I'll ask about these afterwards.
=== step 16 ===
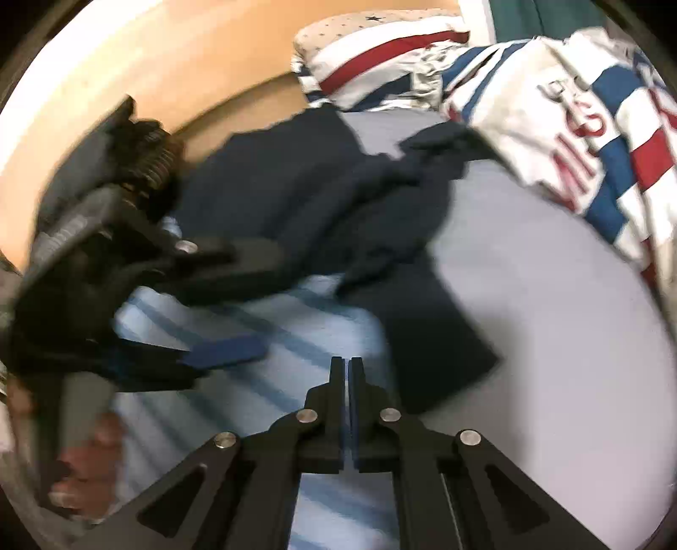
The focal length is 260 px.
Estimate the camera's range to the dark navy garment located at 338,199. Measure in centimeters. 21.5 cm
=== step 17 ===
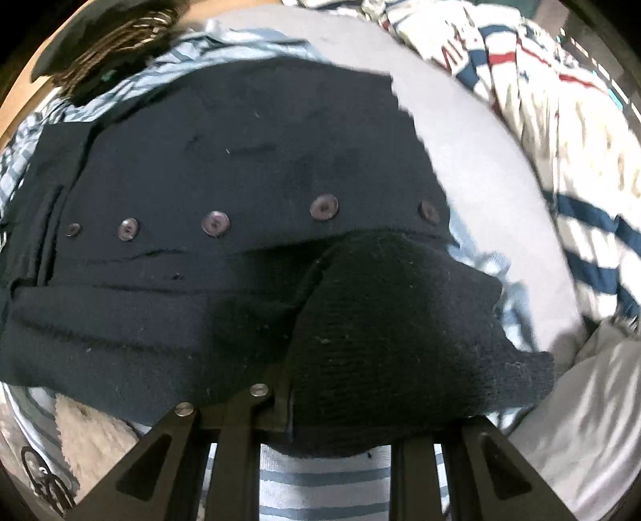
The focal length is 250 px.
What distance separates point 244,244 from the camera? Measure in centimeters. 15.1 cm
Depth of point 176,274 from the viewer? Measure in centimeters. 14.1 cm
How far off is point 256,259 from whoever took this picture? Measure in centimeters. 14.9 cm
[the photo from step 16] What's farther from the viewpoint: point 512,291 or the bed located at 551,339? point 512,291
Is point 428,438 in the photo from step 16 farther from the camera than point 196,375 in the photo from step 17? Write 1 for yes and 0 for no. 0
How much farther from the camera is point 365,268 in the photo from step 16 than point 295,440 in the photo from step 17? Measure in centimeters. 12.2 cm
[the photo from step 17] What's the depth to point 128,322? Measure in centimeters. 12.5 cm
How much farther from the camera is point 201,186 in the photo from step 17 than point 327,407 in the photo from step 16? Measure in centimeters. 7.2 cm
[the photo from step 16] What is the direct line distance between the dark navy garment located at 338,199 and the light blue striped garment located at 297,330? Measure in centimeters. 11.6 cm
